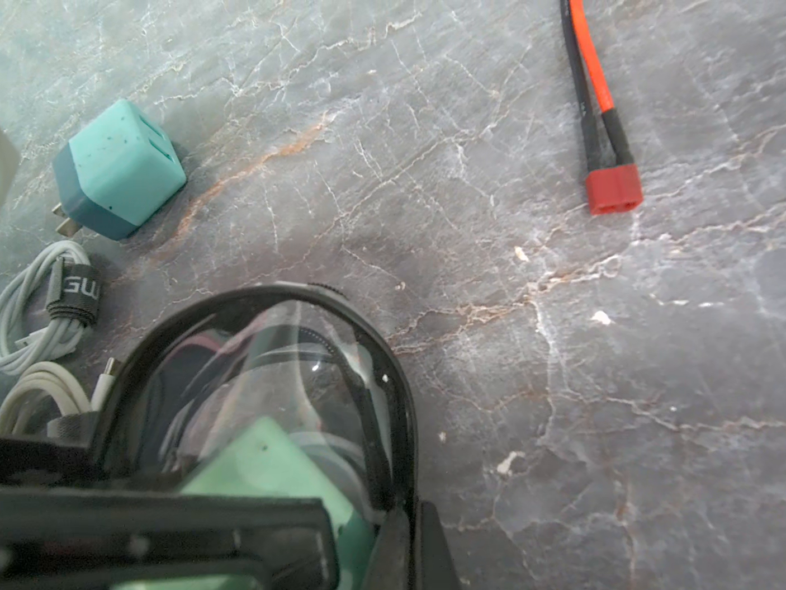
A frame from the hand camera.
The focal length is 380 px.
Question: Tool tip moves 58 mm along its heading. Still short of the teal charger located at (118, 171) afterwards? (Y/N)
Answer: Y

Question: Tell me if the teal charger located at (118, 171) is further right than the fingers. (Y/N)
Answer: N

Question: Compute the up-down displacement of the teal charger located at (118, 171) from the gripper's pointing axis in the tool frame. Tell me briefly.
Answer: About 71 mm up.

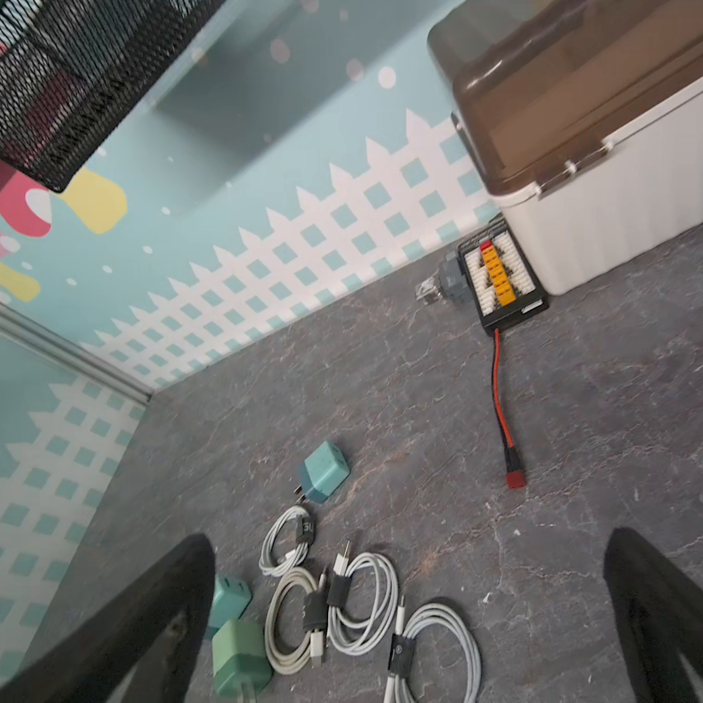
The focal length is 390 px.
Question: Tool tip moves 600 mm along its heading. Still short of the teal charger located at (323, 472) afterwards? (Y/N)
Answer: N

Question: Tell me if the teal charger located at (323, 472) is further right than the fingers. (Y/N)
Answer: N

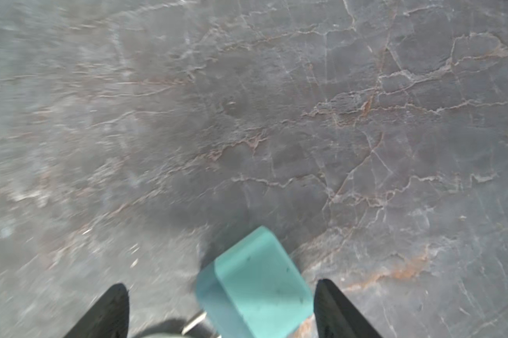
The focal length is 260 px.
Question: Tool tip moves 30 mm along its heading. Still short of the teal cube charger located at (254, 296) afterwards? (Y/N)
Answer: N

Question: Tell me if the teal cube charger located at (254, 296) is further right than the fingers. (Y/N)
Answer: Y

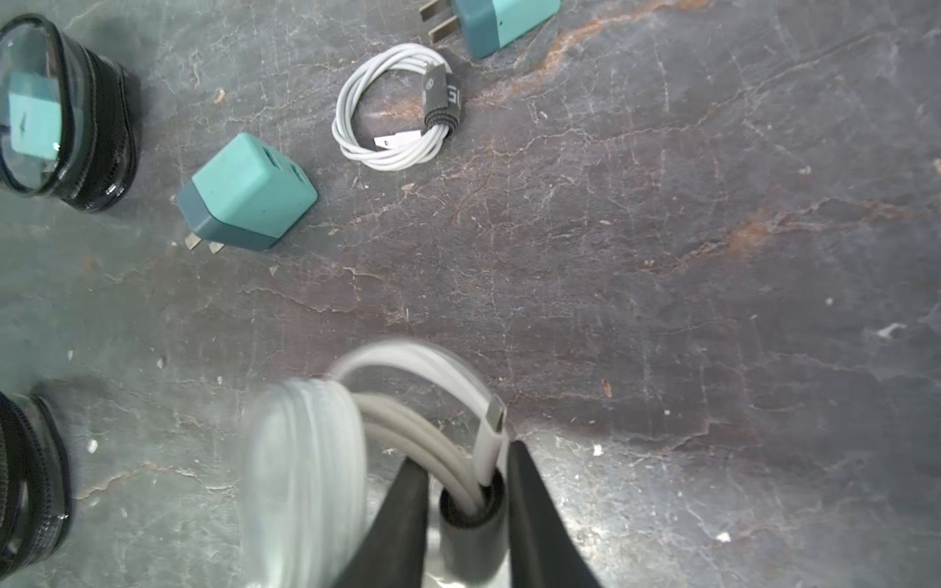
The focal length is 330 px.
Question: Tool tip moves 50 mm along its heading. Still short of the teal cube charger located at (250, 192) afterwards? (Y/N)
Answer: Y

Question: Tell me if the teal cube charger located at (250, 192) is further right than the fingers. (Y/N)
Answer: N

